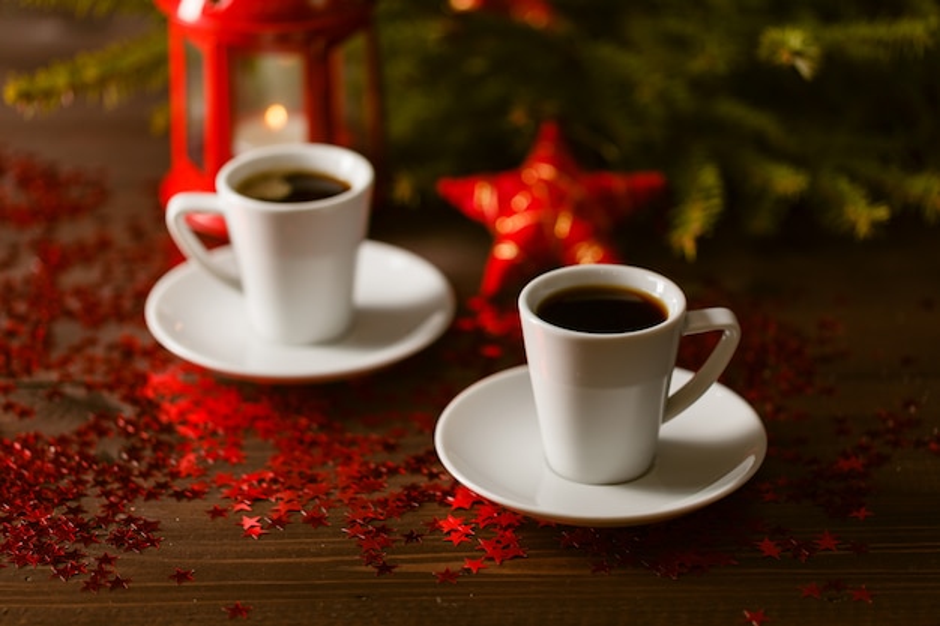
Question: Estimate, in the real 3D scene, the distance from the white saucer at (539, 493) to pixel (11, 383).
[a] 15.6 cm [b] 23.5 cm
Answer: b

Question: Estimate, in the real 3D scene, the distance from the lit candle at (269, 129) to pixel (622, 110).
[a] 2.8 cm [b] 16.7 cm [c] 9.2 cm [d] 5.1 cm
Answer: b

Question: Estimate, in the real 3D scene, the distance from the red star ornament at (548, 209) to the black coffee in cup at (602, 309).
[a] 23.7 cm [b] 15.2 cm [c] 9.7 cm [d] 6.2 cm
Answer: b

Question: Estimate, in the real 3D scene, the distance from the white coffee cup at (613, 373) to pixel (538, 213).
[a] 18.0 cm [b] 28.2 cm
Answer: a

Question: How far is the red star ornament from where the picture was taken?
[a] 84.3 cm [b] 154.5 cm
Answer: a

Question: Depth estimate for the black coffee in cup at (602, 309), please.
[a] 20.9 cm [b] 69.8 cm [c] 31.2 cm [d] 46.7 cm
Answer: b

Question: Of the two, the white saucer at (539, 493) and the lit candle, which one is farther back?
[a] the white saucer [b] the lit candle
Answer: b

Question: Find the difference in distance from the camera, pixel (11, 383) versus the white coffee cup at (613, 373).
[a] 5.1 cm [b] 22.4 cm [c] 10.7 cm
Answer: c

